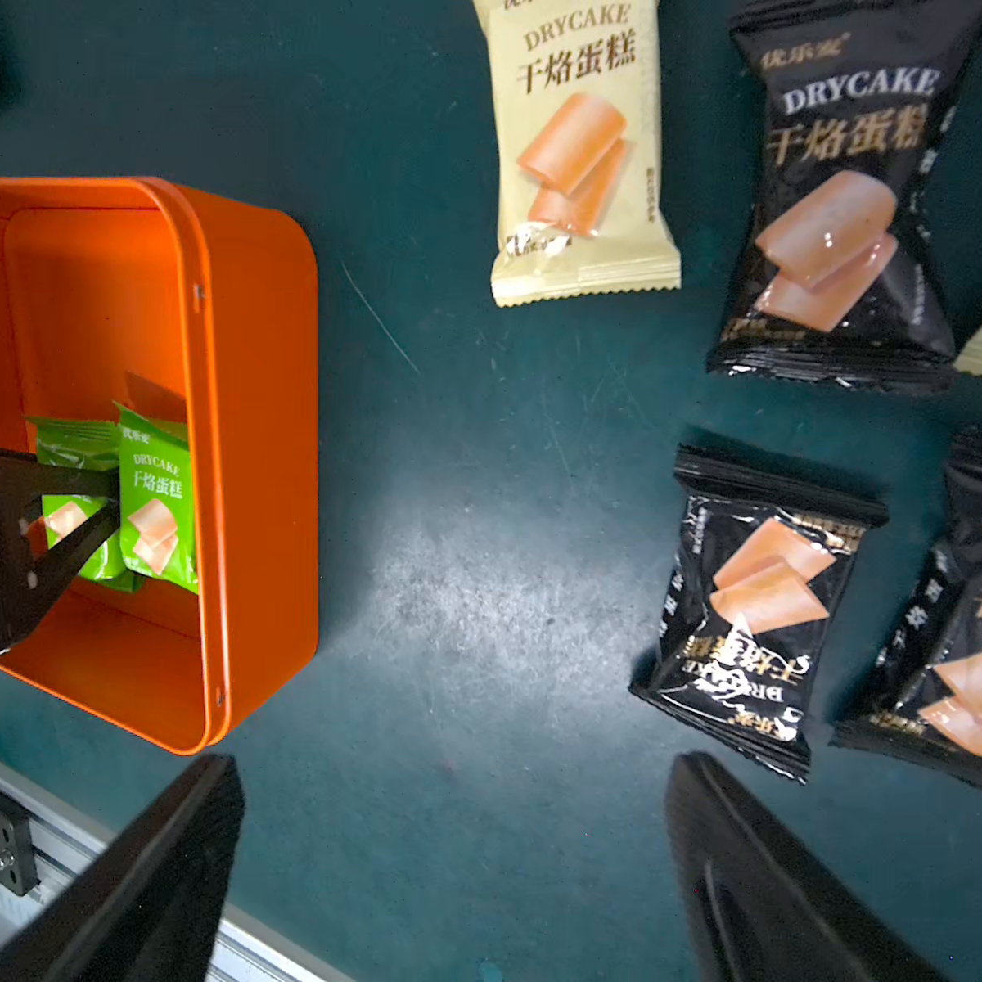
Q1. Is the black cookie packet at (770, 533) within 3.6 cm of the gripper's line of approach? Return JSON.
A1. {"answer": false}

Q2. Q: how far are the fingertips from the orange storage box at (137, 288)? Answer in cm. Return JSON.
A2. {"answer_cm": 24.4}

Q3. Is 10 cm more than the distance from the fingertips to the pale yellow packet at (574, 59)? Return JSON.
A3. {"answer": false}

